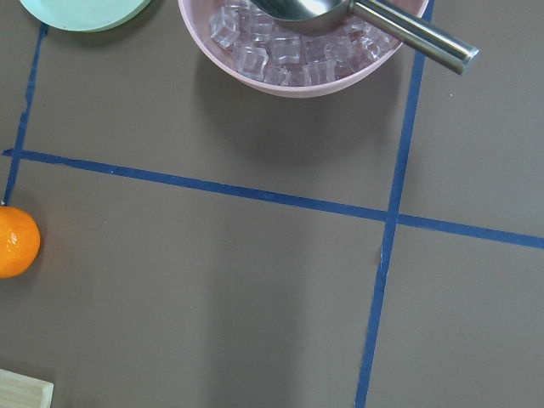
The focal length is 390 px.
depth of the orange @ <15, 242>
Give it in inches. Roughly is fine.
15 inches

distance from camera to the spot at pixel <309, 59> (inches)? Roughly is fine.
13 inches

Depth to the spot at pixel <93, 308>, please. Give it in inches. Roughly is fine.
16 inches

